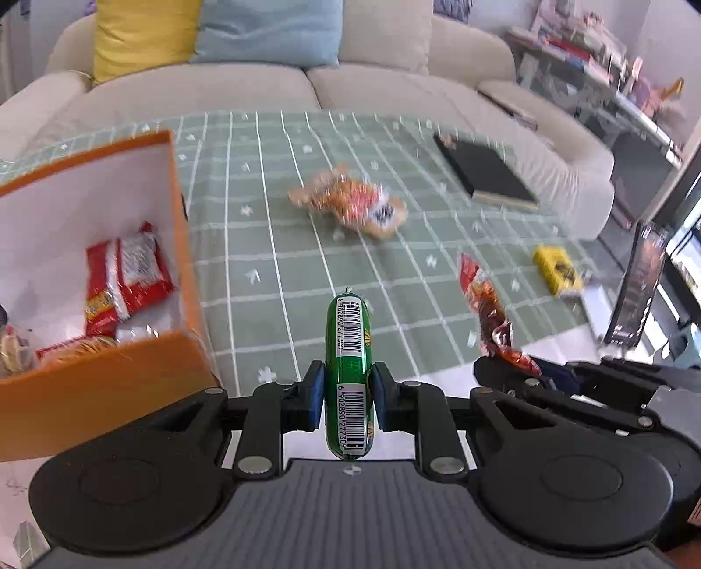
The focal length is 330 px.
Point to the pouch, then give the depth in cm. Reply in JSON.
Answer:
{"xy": [486, 306], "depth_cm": 18.7}

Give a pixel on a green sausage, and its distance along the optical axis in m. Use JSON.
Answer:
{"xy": [348, 350], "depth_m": 0.134}

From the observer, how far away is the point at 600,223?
0.929 m

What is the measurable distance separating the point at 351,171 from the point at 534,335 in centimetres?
31.7

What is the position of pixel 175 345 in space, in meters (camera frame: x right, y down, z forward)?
(-0.075, 0.022, 0.123)

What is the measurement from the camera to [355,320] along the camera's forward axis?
142 mm

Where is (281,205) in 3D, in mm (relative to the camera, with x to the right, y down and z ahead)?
(-81, -100, 361)

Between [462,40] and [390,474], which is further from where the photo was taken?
[462,40]

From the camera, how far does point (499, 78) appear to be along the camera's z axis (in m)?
1.118

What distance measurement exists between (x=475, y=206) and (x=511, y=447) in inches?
17.11

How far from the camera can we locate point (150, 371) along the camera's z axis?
0.419ft

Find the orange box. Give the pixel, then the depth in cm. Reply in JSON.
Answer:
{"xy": [109, 394], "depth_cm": 12.5}

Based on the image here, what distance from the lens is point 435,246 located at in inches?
14.41

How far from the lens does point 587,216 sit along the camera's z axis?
0.874 m

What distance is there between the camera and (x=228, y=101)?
0.540 meters

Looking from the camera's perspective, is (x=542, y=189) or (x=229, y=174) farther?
(x=542, y=189)

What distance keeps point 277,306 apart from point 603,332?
39.3 centimetres

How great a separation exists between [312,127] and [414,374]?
45.4 cm

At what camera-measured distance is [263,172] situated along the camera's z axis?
0.400 metres

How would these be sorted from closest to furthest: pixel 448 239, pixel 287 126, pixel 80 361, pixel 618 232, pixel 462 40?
1. pixel 80 361
2. pixel 448 239
3. pixel 287 126
4. pixel 462 40
5. pixel 618 232
